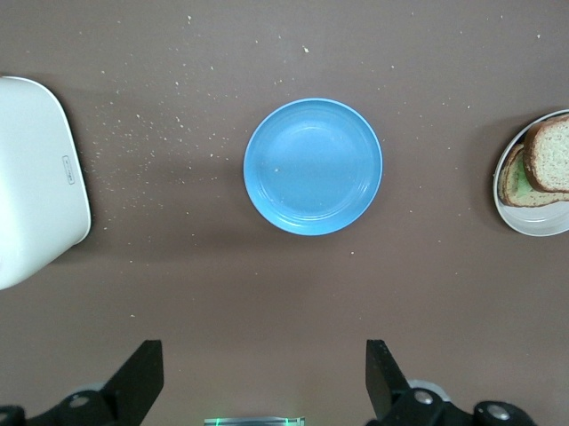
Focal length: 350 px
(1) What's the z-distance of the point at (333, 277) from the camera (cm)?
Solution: The point at (333, 277) sits 58.0 centimetres from the camera.
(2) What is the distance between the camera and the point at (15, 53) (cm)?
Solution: Seen from the camera, the point at (15, 53) lies at a depth of 43.8 centimetres.
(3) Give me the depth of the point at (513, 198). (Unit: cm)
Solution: Along the camera's viewing axis, the point at (513, 198) is 52.8 centimetres out.
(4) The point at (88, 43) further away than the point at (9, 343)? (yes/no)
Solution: no
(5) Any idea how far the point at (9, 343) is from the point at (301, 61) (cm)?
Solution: A straight line from the point at (9, 343) to the point at (301, 61) would be 65.6 centimetres long.
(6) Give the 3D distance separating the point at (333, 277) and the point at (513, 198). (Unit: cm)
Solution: Measured point to point, the point at (333, 277) and the point at (513, 198) are 30.6 centimetres apart.
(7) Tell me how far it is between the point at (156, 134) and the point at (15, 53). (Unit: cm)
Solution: The distance separating the point at (156, 134) and the point at (15, 53) is roughly 19.2 centimetres.
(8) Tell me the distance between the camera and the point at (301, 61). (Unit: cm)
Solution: The point at (301, 61) has a depth from the camera of 46.6 centimetres.
